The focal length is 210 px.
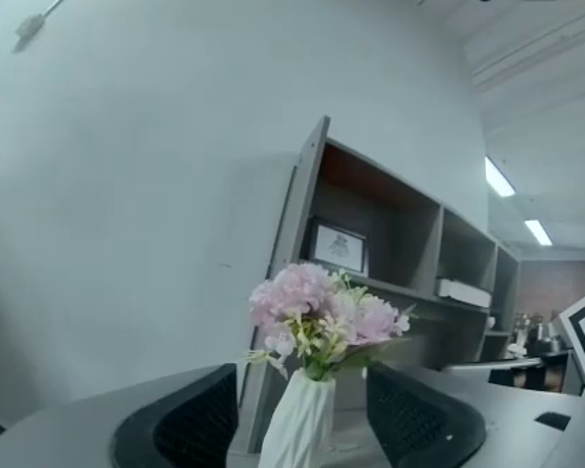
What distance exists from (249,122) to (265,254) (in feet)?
1.00

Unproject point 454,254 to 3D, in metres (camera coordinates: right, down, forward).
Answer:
(0.533, 0.056, 0.590)

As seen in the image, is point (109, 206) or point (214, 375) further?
point (109, 206)

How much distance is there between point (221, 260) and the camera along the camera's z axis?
405 millimetres

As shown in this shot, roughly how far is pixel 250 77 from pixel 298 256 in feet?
1.56

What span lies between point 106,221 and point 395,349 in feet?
2.50

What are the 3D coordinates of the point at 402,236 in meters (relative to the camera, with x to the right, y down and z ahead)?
(0.284, 0.002, 0.508)

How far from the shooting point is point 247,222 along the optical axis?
430 mm

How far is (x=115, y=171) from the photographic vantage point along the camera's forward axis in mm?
364

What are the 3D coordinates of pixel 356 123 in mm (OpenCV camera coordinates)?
(174, -308, 546)

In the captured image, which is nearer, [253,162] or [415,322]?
[253,162]

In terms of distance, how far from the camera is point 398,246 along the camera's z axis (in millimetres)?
514

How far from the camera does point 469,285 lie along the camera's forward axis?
15.78 inches

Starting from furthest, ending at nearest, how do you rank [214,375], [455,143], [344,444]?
[455,143] → [344,444] → [214,375]

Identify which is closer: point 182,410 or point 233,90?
point 182,410

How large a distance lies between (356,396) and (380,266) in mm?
353

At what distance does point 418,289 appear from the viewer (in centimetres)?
41.2

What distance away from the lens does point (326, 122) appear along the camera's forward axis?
35.9cm

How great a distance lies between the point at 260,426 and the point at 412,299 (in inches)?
18.50

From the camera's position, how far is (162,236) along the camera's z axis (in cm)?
38.0

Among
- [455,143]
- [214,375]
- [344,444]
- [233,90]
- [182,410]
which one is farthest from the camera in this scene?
[455,143]

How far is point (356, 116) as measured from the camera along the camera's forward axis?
0.55 meters

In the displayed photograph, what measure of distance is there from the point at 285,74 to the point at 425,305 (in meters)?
0.74
